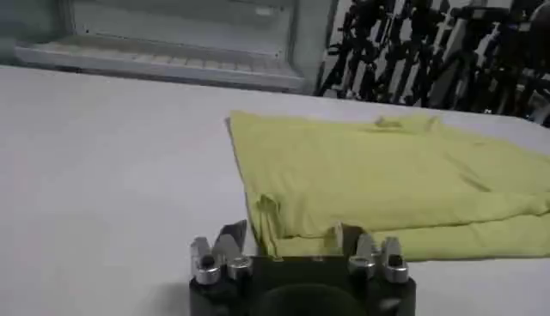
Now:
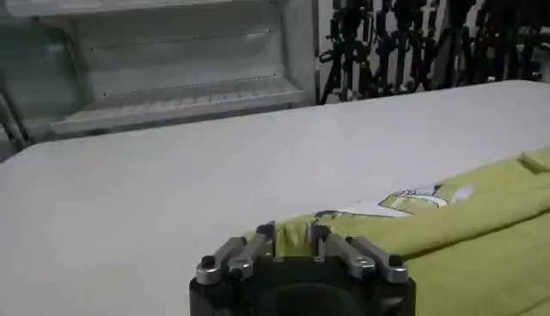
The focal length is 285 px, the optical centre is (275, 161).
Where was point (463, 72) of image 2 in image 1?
[462, 98]
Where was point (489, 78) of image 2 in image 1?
[486, 110]
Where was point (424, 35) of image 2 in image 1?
[434, 52]
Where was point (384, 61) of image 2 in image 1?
[390, 68]
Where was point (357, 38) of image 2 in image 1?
[369, 37]
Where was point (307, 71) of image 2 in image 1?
[312, 60]
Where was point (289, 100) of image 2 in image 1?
[286, 85]
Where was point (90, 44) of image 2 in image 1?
out of view
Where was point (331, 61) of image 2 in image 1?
[337, 55]
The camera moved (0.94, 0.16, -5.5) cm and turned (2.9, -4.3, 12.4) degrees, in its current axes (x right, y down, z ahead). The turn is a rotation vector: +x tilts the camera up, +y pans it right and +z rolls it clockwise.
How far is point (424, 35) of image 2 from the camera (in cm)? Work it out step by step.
Same point in image 1: (434, 52)
Lens distortion: small
Without the rotation = (434, 52) rotated by (-2.9, 4.3, -12.4) degrees = (433, 30)
Disparity in x = 433 - 424 = 9 px, too small to triangulate
Depth by eye ≈ 144.4 cm
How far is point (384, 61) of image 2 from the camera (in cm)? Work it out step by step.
Same point in image 1: (390, 68)
Lens distortion: small
Without the rotation = (390, 68) rotated by (-2.9, 4.3, -12.4) degrees = (391, 56)
Disparity in x = 391 - 384 = 7 px, too small to triangulate
Depth by eye ≈ 122.0 cm
